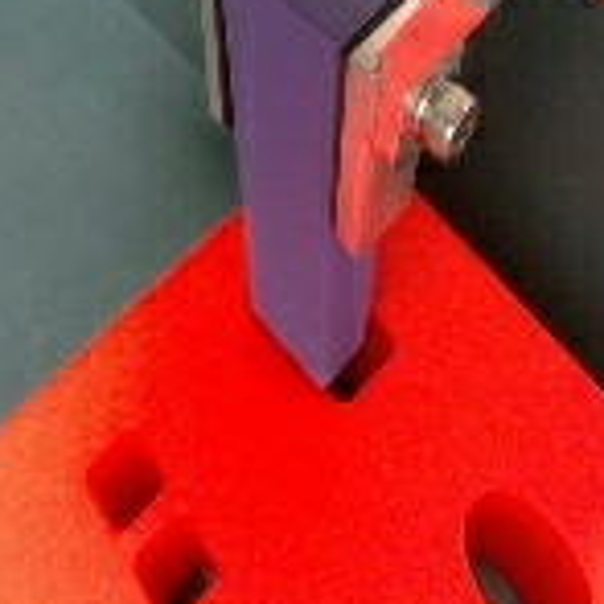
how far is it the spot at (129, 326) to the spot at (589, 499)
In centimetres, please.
about 14.1 cm
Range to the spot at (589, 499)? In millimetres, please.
about 182 mm
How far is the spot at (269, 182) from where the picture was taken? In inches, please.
about 6.3 in
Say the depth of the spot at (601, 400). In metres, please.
about 0.193 m
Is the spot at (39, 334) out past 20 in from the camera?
no
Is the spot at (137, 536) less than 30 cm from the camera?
yes
